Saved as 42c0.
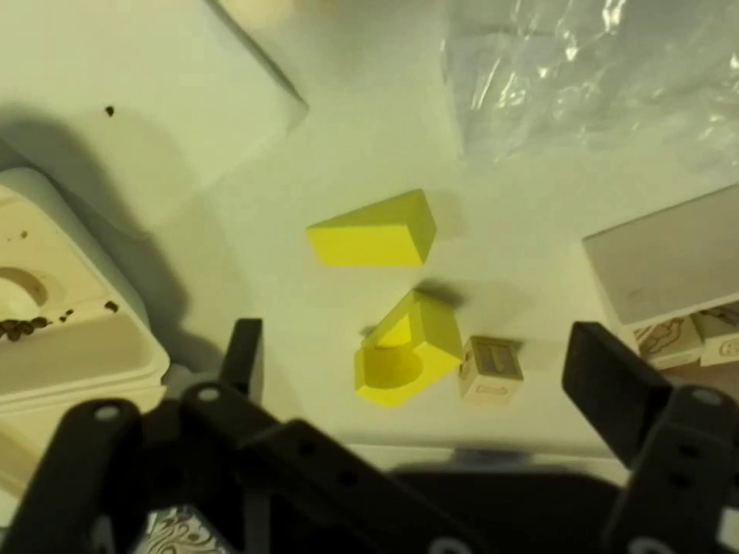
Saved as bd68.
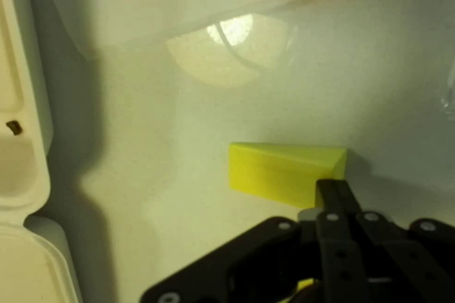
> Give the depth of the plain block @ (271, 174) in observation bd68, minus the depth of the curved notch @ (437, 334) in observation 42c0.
-12.8 centimeters
